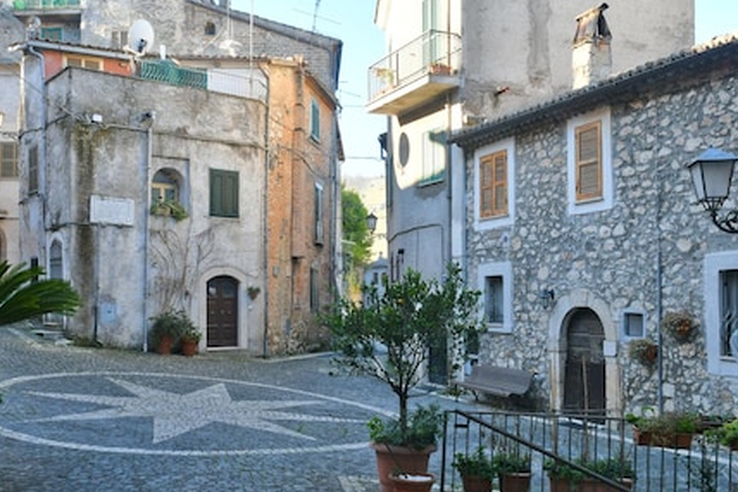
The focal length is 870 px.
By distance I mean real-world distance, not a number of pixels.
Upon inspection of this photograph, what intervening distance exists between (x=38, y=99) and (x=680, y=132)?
18.0 metres

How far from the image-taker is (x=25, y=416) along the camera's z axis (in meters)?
12.1

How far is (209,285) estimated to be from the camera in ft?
80.3

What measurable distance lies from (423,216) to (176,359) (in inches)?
277

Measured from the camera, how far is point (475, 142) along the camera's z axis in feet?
59.6

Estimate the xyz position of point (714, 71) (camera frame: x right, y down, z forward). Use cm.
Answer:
(482, -243, 1208)

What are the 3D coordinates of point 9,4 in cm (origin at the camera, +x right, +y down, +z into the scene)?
(-1439, -966, 3420)

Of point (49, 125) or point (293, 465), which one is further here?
point (49, 125)

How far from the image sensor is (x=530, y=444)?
304 inches

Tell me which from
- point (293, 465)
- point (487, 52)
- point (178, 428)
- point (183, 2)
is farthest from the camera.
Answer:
point (183, 2)

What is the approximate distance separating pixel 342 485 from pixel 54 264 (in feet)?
53.3

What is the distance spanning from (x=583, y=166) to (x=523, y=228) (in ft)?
7.03

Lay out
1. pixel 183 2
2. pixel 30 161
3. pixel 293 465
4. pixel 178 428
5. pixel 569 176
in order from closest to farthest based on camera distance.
pixel 293 465 < pixel 178 428 < pixel 569 176 < pixel 30 161 < pixel 183 2

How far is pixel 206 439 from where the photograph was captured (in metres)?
11.3

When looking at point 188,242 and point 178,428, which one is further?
point 188,242

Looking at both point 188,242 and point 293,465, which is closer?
point 293,465

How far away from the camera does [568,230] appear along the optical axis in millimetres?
15307

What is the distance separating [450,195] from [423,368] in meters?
4.20

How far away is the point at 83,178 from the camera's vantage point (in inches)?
865

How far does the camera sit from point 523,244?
16628mm

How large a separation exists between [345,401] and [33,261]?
12.3 meters

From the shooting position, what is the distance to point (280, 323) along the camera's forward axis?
1029 inches

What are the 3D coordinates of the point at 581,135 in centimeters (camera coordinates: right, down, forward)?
(366, -190, 1491)
